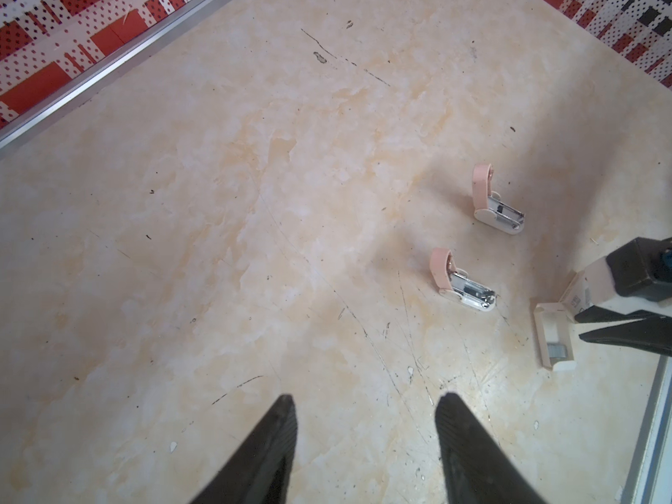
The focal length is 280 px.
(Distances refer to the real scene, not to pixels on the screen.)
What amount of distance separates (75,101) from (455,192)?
17.90 inches

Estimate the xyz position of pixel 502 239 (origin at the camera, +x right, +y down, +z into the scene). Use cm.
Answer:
(20.7, -1.4, 33.4)

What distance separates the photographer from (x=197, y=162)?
1.129 feet

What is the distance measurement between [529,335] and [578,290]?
3.04 inches

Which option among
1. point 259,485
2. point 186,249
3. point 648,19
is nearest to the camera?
point 259,485

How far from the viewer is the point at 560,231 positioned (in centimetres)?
34.0

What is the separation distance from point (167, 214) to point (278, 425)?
0.997 ft

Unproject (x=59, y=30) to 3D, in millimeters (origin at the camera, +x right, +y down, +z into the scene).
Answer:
(-313, -237, 364)

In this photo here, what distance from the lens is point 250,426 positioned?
27.5 cm

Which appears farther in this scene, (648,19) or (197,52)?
(648,19)

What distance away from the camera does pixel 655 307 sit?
0.171 metres

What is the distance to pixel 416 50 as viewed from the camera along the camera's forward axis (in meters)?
0.408

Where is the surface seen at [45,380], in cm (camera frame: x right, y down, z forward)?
(-25.0, 10.5, 28.2)

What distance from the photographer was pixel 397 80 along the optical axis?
391 millimetres

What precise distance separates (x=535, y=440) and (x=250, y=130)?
1.479 ft

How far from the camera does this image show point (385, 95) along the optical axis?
1.258 feet

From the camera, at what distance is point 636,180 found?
366 millimetres

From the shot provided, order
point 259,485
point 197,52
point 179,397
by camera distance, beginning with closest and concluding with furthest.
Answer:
point 259,485
point 179,397
point 197,52

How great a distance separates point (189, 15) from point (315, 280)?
0.378 meters

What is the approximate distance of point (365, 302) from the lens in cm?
30.8

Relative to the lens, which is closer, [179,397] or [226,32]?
[179,397]

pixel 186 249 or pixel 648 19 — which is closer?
pixel 186 249

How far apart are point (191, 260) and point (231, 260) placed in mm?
39
